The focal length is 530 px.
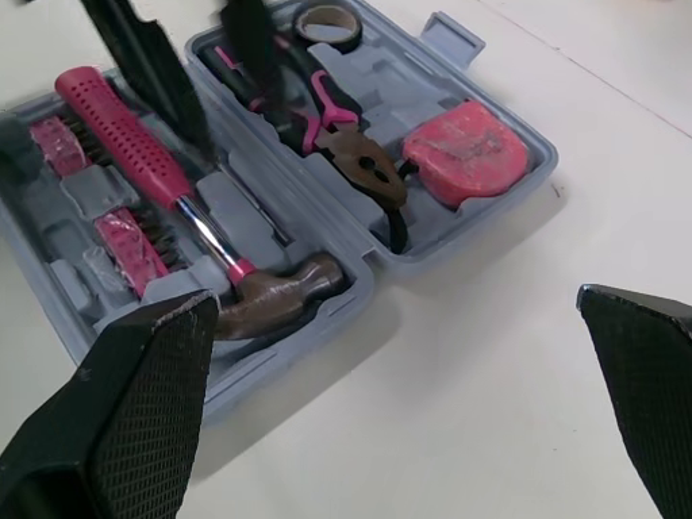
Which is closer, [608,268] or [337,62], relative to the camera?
[608,268]

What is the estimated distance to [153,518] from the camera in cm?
6.9

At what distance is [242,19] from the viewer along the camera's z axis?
196 millimetres

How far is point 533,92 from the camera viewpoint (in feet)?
1.065

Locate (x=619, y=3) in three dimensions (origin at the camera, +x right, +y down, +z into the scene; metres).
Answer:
(0.203, -0.190, 0.386)

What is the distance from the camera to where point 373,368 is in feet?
0.745

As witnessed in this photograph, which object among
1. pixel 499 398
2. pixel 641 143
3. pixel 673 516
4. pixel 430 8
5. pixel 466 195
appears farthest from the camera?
pixel 430 8

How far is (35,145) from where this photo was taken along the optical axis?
282 millimetres

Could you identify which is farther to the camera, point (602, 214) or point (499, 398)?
point (602, 214)

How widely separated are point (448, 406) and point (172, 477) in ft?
0.528

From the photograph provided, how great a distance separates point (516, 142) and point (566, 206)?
0.042 m

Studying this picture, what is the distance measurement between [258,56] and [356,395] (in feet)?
0.464

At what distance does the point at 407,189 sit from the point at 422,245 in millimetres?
38

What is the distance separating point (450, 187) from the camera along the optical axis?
0.260m

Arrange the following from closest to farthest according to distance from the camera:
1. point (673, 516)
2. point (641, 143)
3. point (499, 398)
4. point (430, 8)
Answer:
1. point (673, 516)
2. point (499, 398)
3. point (641, 143)
4. point (430, 8)

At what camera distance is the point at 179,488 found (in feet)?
0.261

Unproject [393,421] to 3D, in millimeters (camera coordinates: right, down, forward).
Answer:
(20, 66, 216)

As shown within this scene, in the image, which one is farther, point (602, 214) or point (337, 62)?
point (337, 62)

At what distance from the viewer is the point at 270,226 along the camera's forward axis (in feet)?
0.818

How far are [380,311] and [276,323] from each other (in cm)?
5.0

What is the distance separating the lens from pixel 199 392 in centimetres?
9.1

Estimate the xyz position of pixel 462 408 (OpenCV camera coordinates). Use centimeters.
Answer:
(4.9, 6.3, 21.9)

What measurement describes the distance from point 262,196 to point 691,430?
0.216 m
